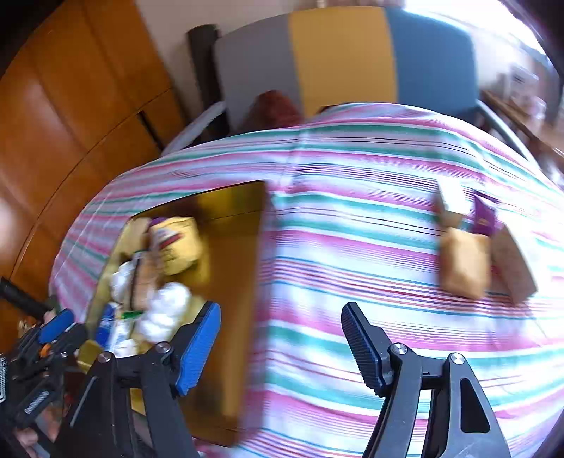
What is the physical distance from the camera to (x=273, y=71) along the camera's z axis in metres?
0.670

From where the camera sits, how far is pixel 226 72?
0.718 metres

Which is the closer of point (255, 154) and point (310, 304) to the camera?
point (310, 304)

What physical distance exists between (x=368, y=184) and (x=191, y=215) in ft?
0.888

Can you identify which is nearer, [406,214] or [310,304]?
[310,304]

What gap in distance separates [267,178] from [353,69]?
65.7cm

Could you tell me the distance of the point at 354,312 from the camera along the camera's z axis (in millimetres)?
95

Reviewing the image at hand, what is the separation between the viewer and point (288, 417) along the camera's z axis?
149 mm

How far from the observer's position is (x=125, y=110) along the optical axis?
76.2 centimetres

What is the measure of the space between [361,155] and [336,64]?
590 millimetres

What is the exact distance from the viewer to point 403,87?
545mm

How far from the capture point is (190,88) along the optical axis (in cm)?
103.5

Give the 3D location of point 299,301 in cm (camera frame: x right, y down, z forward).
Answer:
(1.9, 5.6, 21.4)

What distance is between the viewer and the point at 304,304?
0.210m

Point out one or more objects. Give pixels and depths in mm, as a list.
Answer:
- tan blocks (465,264): 160 mm

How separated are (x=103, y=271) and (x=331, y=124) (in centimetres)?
47.8

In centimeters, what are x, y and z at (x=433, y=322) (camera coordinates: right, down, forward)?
(15.3, 7.6, 16.8)

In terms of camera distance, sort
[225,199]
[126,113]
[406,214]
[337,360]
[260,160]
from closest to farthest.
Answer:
[337,360]
[406,214]
[225,199]
[260,160]
[126,113]
